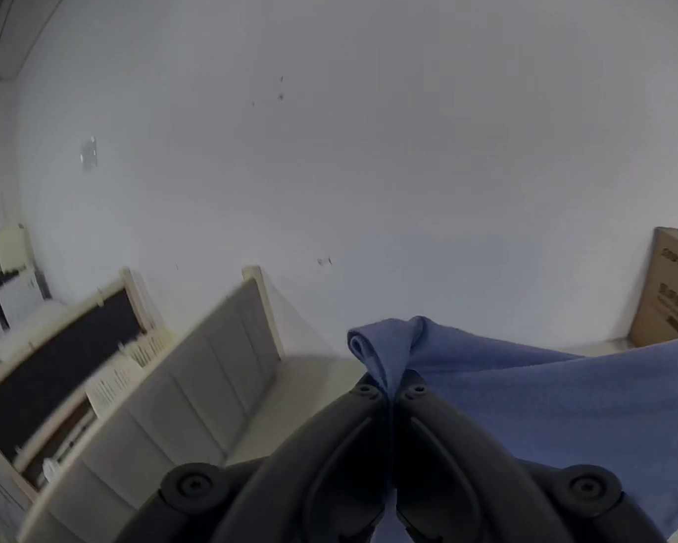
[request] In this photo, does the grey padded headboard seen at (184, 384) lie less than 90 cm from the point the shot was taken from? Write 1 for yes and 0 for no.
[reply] 1
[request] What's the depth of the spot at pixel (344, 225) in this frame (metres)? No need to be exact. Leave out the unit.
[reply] 0.88
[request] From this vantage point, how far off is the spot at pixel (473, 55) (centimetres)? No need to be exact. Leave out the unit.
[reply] 57
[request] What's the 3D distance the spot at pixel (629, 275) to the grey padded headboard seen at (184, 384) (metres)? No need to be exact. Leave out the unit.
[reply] 1.50
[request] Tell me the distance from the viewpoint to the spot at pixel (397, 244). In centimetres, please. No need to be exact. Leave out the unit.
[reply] 86
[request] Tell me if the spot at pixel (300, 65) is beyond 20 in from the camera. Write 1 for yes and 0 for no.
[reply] 1
